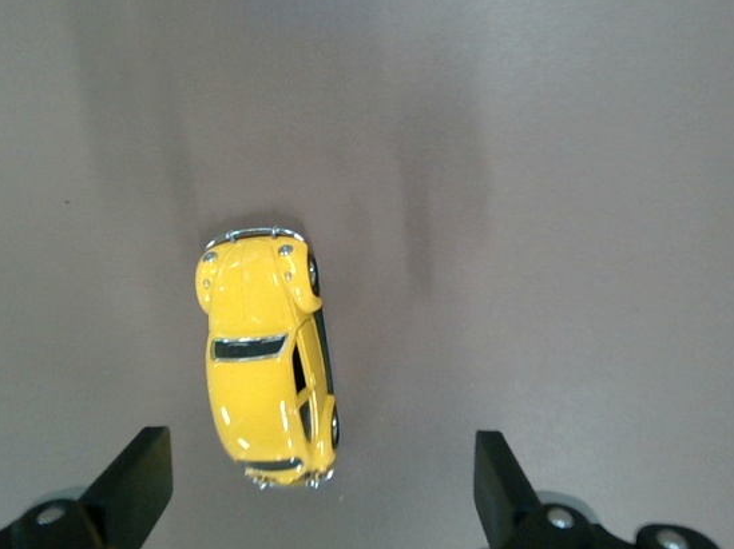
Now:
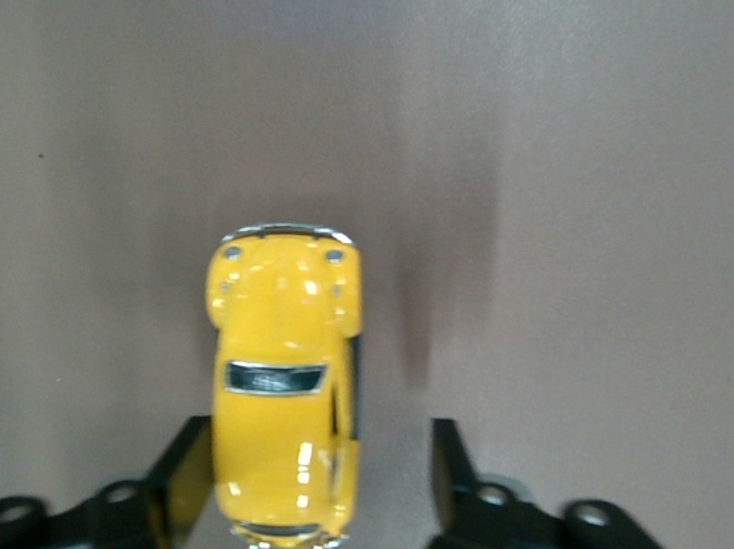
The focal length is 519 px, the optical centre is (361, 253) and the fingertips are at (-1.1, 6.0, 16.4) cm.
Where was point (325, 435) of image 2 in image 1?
[291, 388]
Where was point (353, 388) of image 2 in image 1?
[321, 353]
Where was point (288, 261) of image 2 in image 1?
[250, 258]
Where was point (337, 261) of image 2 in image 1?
[287, 253]
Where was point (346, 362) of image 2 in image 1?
[308, 330]
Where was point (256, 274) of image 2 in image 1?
[227, 271]
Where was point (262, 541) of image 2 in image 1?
[268, 480]
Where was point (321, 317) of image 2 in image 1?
[279, 298]
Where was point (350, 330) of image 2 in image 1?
[306, 306]
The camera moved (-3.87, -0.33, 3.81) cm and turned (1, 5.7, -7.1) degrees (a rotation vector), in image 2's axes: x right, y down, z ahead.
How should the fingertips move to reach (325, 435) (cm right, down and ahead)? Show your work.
Same point in image 1: (291, 388)
Lens distortion: small
Without the rotation = (291, 388) rotated by (-1, -5.7, 7.1) degrees = (220, 387)
Parallax in x = 220 - 325 = -105 px
Pixels from centre = 220 - 361 = -141 px
Depth = (focal length * move right - pixels from centre * move ahead) / parallax = (519 * (-3.87) - (-141) * 3.81) / (-105) = (-2008.53 - (-537.21)) / (-105) = -1471.32 / (-105) = 14.0 cm
Right of the camera = (x - centre x) * depth / focal length = (325 - 361) * 14.0 / 519 = -1.0 cm
Down from the camera = (y - centre y) * depth / focal length = (435 - 253) * 14.0 / 519 = 4.9 cm
From the fingertips = (right, down, depth) - fingertips = (-1.0, 4.9, 14.0) - (-1.1, 6.0, 16.4) = (0.1, -1.1, -2.4) cm
Would closing now pinch that exact spot? maybe
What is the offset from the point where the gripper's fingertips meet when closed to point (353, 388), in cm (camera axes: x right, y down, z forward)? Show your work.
Same point in image 1: (321, 353)
Lens distortion: small
Without the rotation = (321, 353) rotated by (-1, -5.7, 7.1) degrees = (255, 355)
Parallax in x = 255 - 353 = -98 px
Pixels from centre = 255 - 361 = -106 px
Depth = (focal length * move right - pixels from centre * move ahead) / parallax = (519 * (-3.87) - (-106) * 3.81) / (-98) = (-2008.53 - (-403.86)) / (-98) = -1604.67 / (-98) = 16.4 cm
Right of the camera = (x - centre x) * depth / focal length = (353 - 361) * 16.4 / 519 = -0.3 cm
Down from the camera = (y - centre y) * depth / focal length = (388 - 253) * 16.4 / 519 = 4.3 cm
From the fingertips = (right, down, depth) - fingertips = (-0.3, 4.3, 16.4) - (-1.1, 6.0, 16.4) = (0.8, -1.7, 0.0) cm
Would closing now pinch that exact spot? maybe
